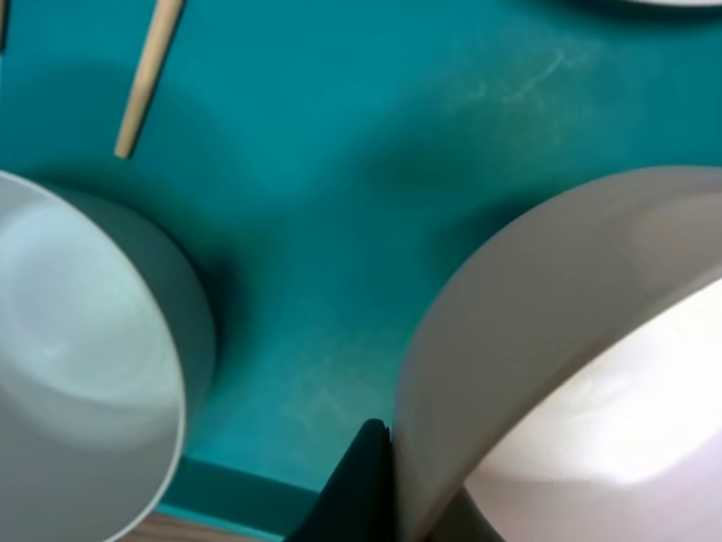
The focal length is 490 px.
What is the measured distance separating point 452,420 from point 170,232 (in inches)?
5.52

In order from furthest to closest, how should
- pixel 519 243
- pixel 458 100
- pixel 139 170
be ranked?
1. pixel 139 170
2. pixel 458 100
3. pixel 519 243

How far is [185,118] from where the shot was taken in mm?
168

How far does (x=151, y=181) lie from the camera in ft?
0.573

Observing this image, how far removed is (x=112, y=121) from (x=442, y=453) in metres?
0.163

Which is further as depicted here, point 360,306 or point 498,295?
point 360,306

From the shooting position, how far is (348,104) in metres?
0.159

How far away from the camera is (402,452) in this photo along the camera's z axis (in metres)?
0.076

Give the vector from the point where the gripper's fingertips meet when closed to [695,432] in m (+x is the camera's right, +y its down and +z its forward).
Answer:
(0.079, 0.007, 0.023)

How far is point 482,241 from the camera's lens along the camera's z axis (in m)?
0.161

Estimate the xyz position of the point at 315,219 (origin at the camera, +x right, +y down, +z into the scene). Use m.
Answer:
(-0.015, -0.018, 0.168)

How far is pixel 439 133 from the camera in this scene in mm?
156

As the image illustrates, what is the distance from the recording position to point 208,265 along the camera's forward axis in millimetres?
178

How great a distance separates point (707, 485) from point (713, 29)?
5.10 inches

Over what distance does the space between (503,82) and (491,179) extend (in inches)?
1.20

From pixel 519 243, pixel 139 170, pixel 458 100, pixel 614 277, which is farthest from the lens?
pixel 139 170

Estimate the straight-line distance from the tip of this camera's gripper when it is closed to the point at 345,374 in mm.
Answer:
85

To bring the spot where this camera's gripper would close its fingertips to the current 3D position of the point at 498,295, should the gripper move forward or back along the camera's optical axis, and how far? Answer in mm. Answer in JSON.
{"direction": "back", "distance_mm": 20}

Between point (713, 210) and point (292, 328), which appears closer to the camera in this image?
point (713, 210)

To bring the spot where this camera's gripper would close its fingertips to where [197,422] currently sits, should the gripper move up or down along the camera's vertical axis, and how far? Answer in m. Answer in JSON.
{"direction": "down", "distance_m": 0.024}

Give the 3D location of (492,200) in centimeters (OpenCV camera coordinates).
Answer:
(4.3, -2.3, 15.8)

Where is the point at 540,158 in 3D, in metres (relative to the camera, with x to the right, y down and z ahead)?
(0.058, -0.036, 0.153)

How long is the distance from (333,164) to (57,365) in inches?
5.17

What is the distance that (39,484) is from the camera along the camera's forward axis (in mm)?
177

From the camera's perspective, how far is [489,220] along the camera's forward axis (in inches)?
6.27

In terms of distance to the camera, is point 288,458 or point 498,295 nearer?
point 498,295

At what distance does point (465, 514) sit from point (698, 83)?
149 mm
